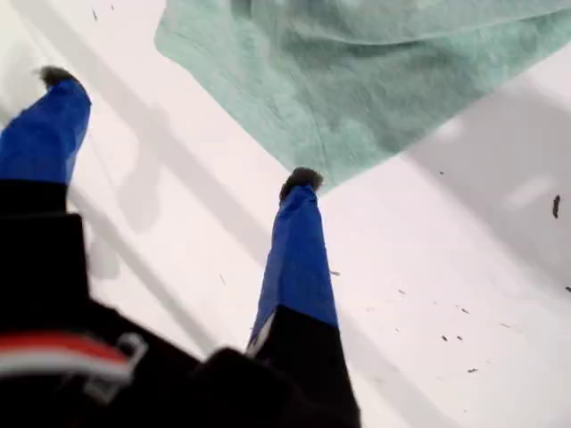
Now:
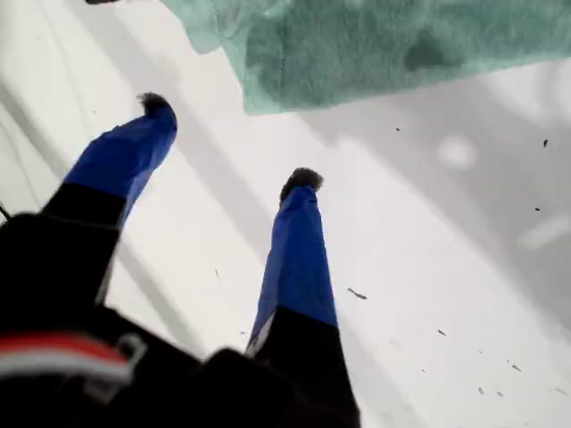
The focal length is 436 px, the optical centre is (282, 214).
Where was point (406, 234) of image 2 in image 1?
[357, 202]
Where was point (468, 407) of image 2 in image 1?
[447, 356]
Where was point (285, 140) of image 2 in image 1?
[248, 140]
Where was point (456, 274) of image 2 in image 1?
[403, 229]
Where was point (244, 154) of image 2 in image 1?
[221, 160]
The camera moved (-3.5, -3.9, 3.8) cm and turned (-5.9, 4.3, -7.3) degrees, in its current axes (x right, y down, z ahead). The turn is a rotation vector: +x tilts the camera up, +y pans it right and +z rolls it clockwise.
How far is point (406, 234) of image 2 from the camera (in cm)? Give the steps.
In image 1: (357, 202)
Lens distortion: small
Corrected for the turn = (357, 202) rotated by (5.9, -4.3, 7.3) degrees = (328, 165)
Parallax in x = 328 - 406 = -78 px
Pixels from centre = 328 - 282 = 46 px
Depth = (focal length * move right - pixels from centre * move ahead) / parallax = (436 * (-3.5) - 46 * 3.8) / (-78) = (-1526 - 174.8) / (-78) = -1700.8 / (-78) = 21.8 cm
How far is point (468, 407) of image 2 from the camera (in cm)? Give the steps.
In image 1: (447, 356)
Lens distortion: small
Corrected for the turn = (447, 356) rotated by (5.9, -4.3, 7.3) degrees = (391, 322)
Parallax in y = 322 - 407 = -85 px
Pixels from centre = 322 - 214 = 108 px
Depth = (focal length * move down - pixels from centre * move ahead) / parallax = (436 * (-3.9) - 108 * 3.8) / (-85) = (-1700.4 - 410.4) / (-85) = -2110.8 / (-85) = 24.8 cm
